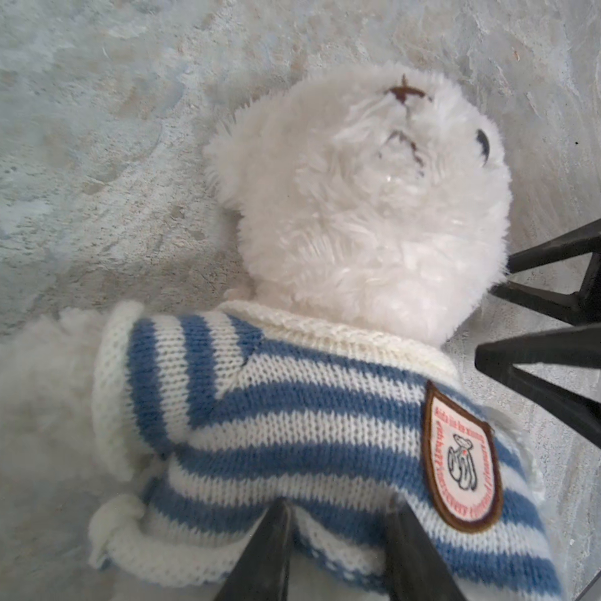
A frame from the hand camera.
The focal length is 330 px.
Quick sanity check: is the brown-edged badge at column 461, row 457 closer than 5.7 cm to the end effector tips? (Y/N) Y
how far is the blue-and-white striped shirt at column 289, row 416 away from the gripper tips 2.8 cm
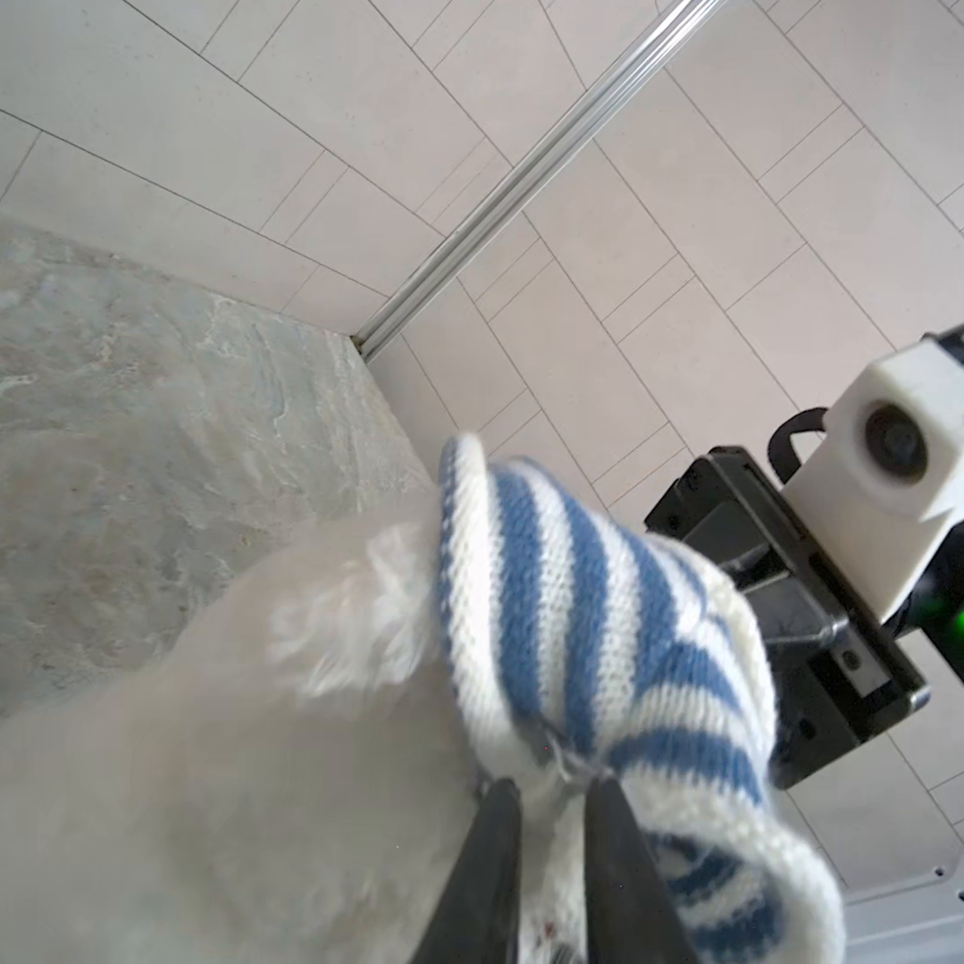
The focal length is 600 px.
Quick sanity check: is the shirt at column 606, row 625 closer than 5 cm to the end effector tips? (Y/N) Y
